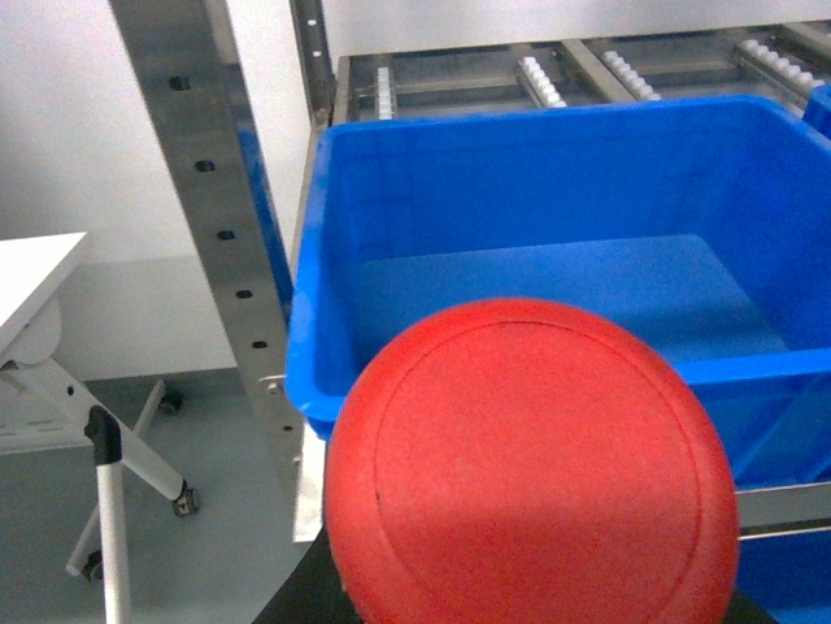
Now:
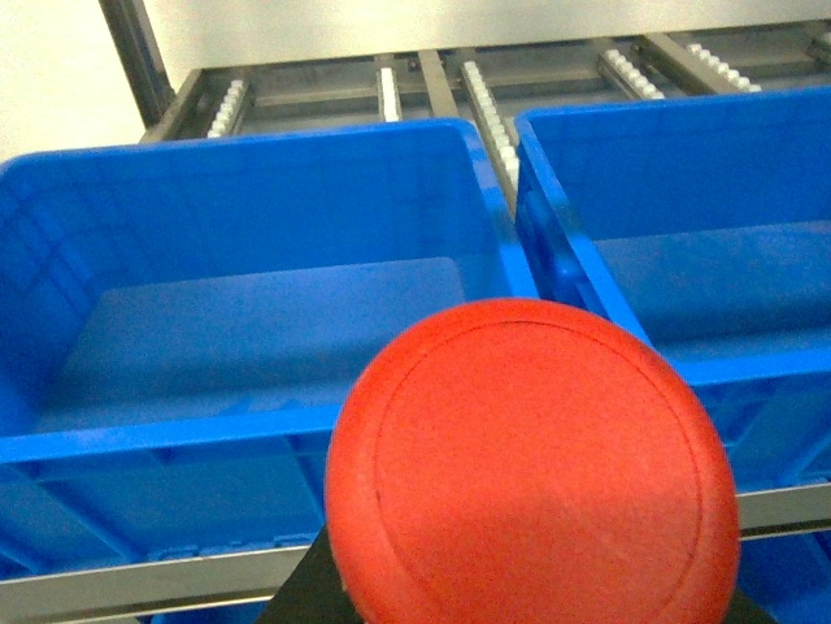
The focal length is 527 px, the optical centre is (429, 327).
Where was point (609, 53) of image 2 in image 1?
[747, 44]
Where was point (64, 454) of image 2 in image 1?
hidden
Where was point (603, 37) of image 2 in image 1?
[738, 27]
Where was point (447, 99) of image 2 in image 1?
[618, 85]
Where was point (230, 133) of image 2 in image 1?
[393, 118]
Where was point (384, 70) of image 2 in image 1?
[529, 59]
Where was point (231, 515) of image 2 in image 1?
hidden
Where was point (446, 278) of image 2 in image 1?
[701, 253]
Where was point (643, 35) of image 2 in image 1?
[781, 25]
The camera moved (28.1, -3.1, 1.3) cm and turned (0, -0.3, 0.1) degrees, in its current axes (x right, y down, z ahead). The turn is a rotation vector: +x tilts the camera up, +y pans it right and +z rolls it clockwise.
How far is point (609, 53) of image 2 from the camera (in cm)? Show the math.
Match in image 1: (747, 44)
Lens distortion: small
Corrected for the turn = (747, 44) rotated by (0, 0.3, -0.1) degrees = (750, 43)
Disparity in x = 750 - 609 = 141 px
Pixels from centre = 750 - 429 = 321 px
Depth = (focal length · move right - pixels from centre · move ahead) / disparity = (527 · 28.1 - 321 · 1.3) / 141 = (14808.7 - 417.3) / 141 = 14391.4 / 141 = 102.1 cm
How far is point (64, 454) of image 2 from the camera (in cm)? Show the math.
Match in image 1: hidden, so can't triangulate
Depth by eye ≈ 24.9 cm
